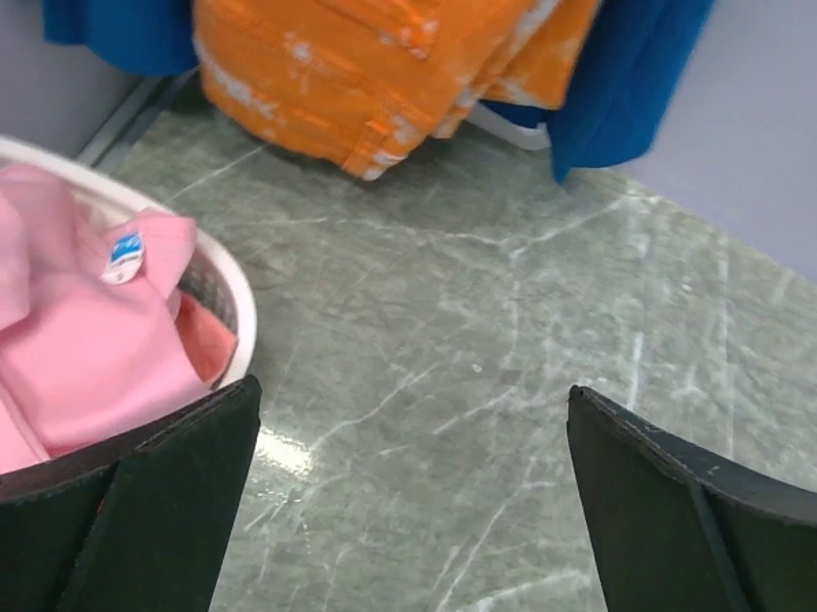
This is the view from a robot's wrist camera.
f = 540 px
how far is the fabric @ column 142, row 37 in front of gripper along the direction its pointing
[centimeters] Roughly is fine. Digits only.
28
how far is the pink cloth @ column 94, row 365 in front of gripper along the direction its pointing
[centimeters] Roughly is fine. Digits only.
7
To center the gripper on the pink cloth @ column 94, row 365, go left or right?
left
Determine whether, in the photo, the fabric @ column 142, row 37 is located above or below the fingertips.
above
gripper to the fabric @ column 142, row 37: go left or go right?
left
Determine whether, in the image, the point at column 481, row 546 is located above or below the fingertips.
below
